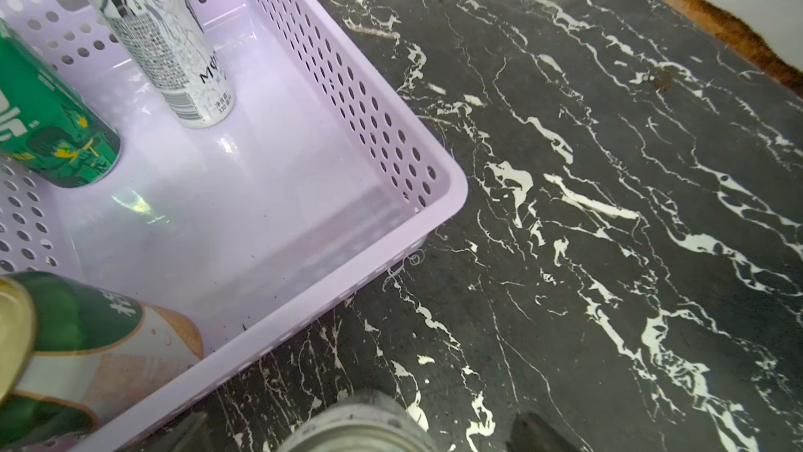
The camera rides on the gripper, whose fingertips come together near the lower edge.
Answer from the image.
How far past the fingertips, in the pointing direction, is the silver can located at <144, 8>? 17.1 centimetres forward.
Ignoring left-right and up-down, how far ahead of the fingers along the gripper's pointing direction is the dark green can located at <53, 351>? Still 2.5 centimetres.
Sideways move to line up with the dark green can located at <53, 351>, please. Just about 11.4 centimetres to the left.
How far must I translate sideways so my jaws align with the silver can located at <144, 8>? Probably 13.3 centimetres to the left.
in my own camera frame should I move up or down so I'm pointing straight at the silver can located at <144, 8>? The gripper should go up.
